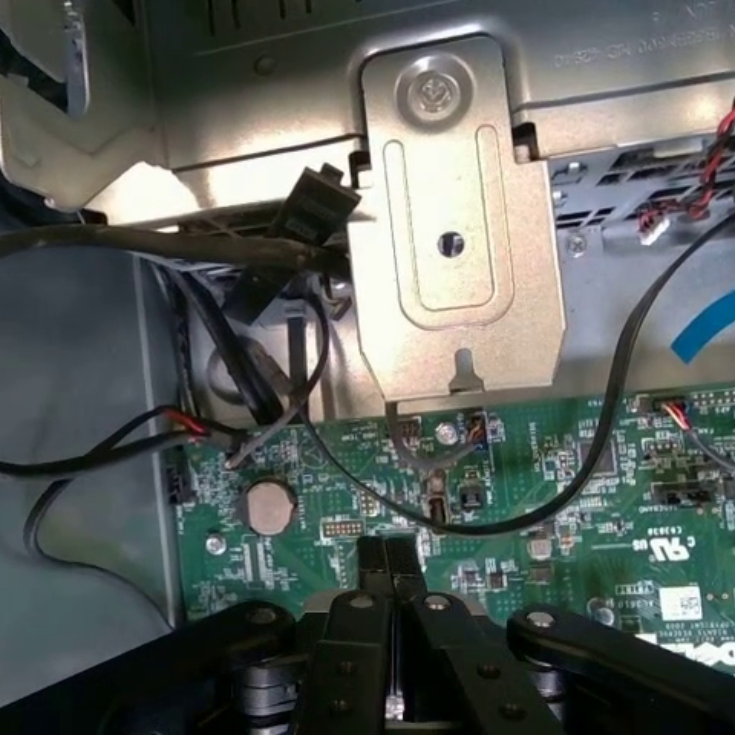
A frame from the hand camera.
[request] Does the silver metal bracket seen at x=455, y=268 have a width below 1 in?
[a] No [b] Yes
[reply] [a] No
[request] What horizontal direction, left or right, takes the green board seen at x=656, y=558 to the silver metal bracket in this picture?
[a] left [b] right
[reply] [a] left
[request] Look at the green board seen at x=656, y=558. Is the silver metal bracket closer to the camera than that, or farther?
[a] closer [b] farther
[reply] [a] closer
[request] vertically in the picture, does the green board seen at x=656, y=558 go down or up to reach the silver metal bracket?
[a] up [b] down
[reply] [a] up
